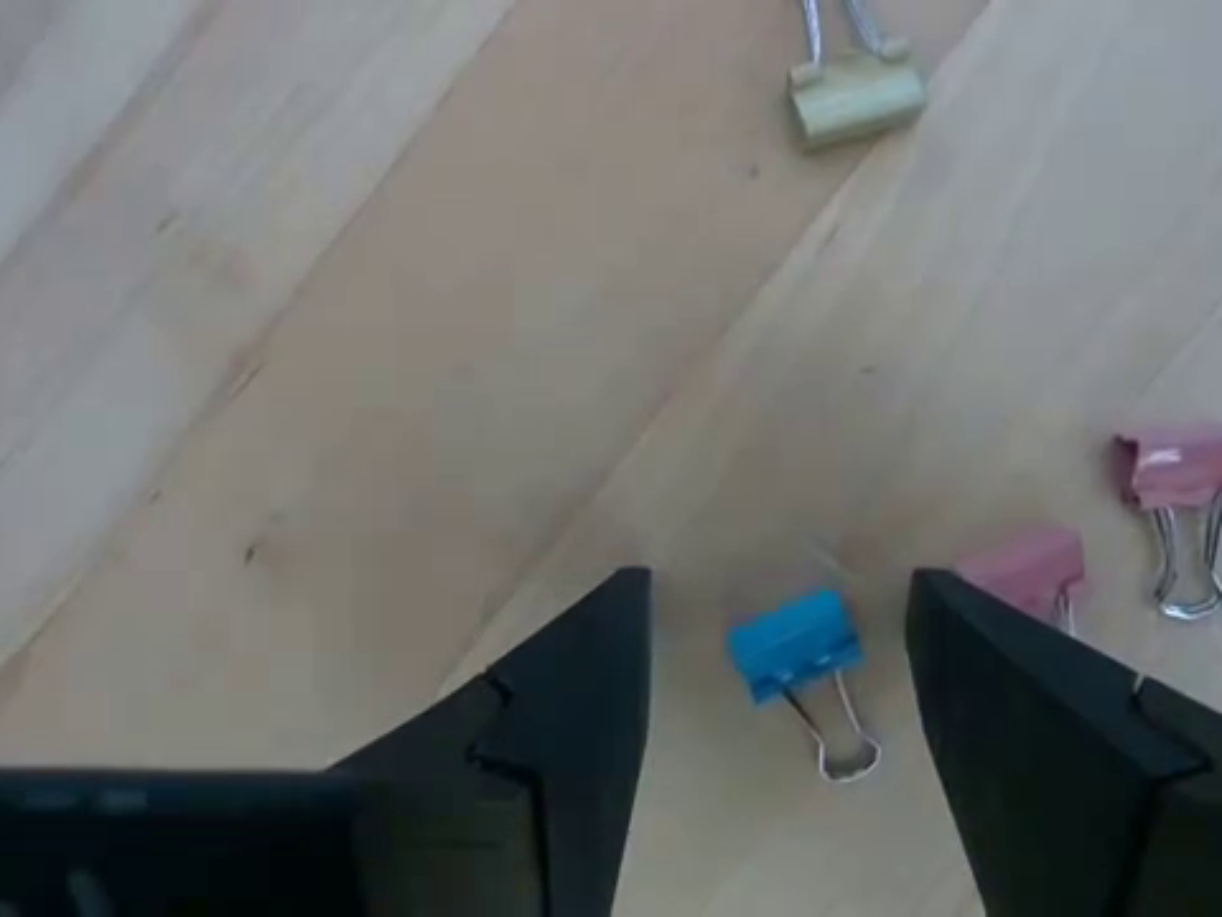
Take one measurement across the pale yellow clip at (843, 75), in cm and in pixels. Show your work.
True size: about 1.5 cm
Edges: (787, 75), (922, 75)
Size in pixels = 922 - 787 = 135 px
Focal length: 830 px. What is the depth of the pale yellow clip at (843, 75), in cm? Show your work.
Distance = focal length * true size / size in pixels = 830 * 1.5 / 135 = 9.2 cm
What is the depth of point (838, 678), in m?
0.099
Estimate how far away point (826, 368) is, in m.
0.096
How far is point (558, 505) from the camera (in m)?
0.098
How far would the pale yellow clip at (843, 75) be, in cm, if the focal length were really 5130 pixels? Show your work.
Distance = focal length * true size / size in pixels = 5130 * 1.5 / 135 = 57.0 cm
